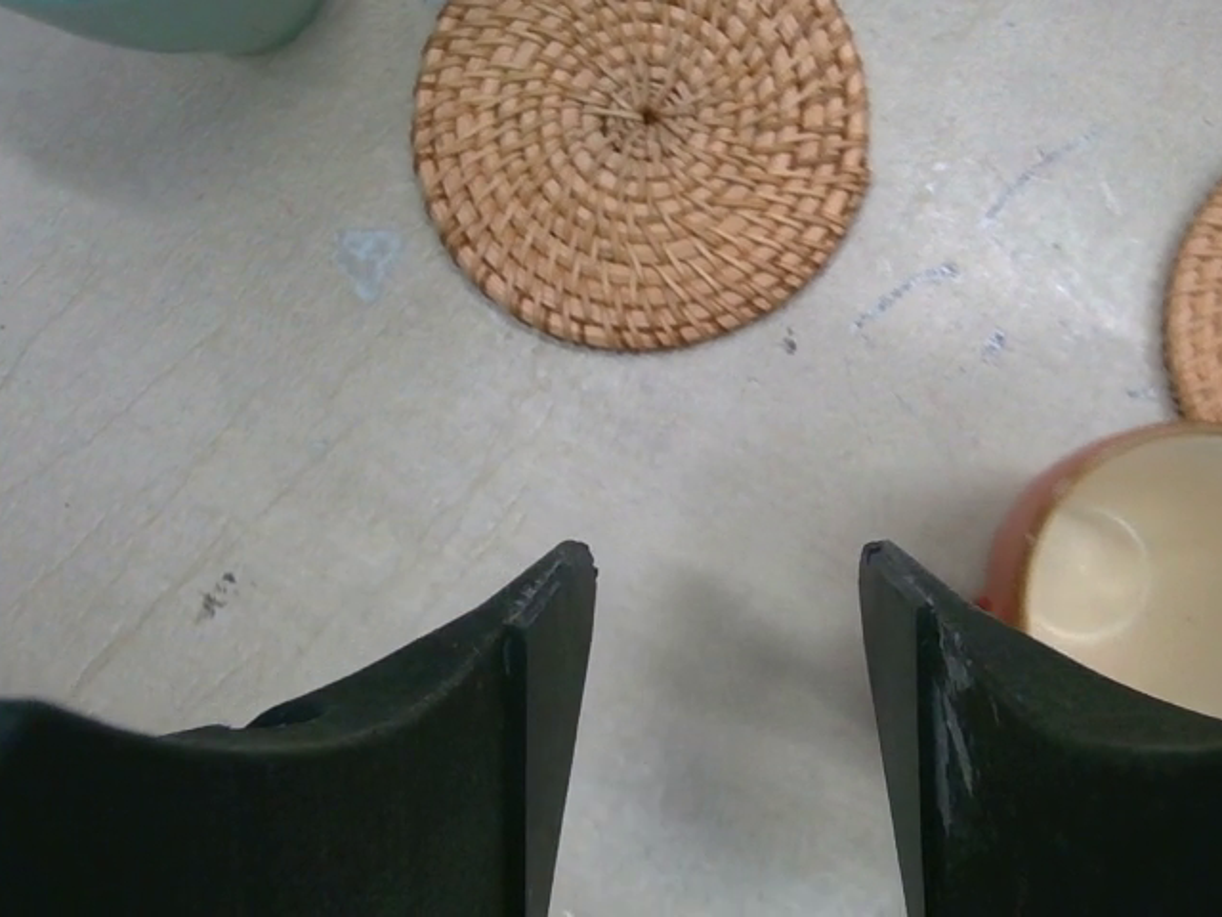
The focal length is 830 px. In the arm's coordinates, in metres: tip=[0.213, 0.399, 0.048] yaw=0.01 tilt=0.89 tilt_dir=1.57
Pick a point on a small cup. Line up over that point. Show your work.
Small cup: pixel (1182, 558)
Going straight down, the gripper lands at: (725, 535)
Gap right in the image ≈ 0.107 m
Gap up in the image ≈ -0.005 m
Image right, in the arm's axes = (cos(yaw), sin(yaw)) = (cos(0.01), sin(0.01)) = (1.000, 0.010)
Image up, in the arm's axes = (-sin(yaw), cos(yaw)) = (-0.010, 1.000)
Move = gap right × image right + gap up × image up = 0.107 × (1.000, 0.010) + (-0.005) × (-0.010, 1.000) = (0.107, -0.004) m
Goal = tip + move = (0.213, 0.399) + (0.107, -0.004) = (0.320, 0.395) m
Distance to move = √(0.107² + (-0.004)²) = 0.107 m
Lined up before the move (within 0.02 m)? 0.107 ≥ 0.02, so no
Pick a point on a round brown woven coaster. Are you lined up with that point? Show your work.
Round brown woven coaster: pixel (638, 134)
Going straight down, the gripper lands at: (725, 535)
Gap right in the image ≈ -0.020 m
Gap up in the image ≈ 0.093 m
Image right, in the arm's axes = (cos(yaw), sin(yaw)) = (cos(0.01), sin(0.01)) = (1.000, 0.010)
Image up, in the arm's axes = (-sin(yaw), cos(yaw)) = (-0.010, 1.000)
Move = gap right × image right + gap up × image up = -0.020 × (1.000, 0.010) + 0.093 × (-0.010, 1.000) = (-0.021, 0.093) m
Goal = tip + move = (0.213, 0.399) + (-0.021, 0.093) = (0.192, 0.492) m
Distance to move = √((-0.021)² + 0.093²) = 0.095 m
Lined up (within 0.02 m)? 0.095 ≥ 0.02, so no
